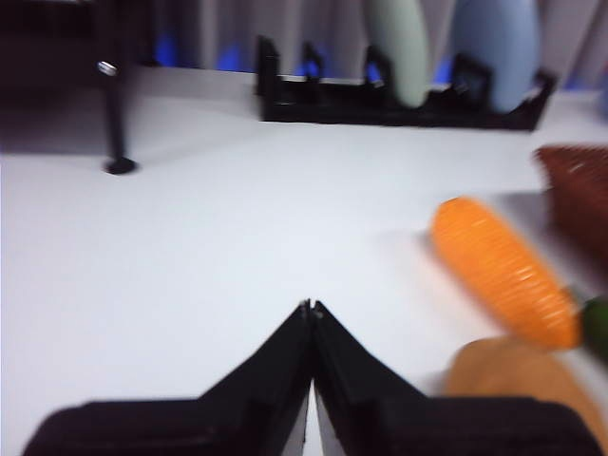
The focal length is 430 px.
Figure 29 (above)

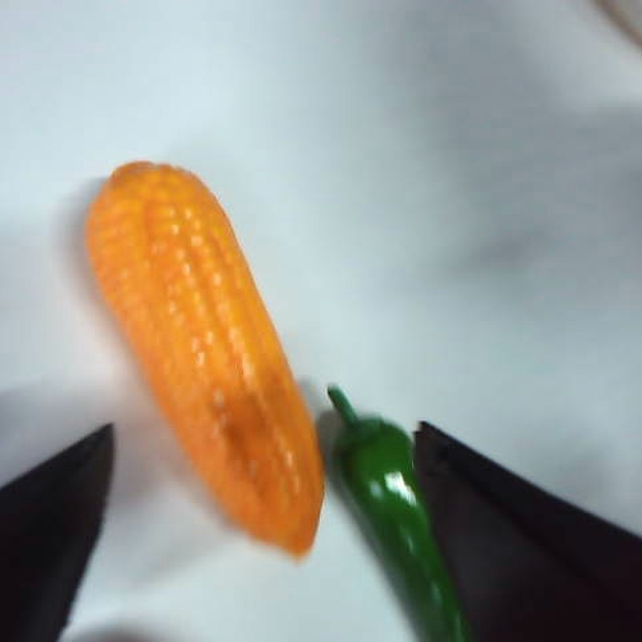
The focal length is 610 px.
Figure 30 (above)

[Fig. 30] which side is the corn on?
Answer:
Left
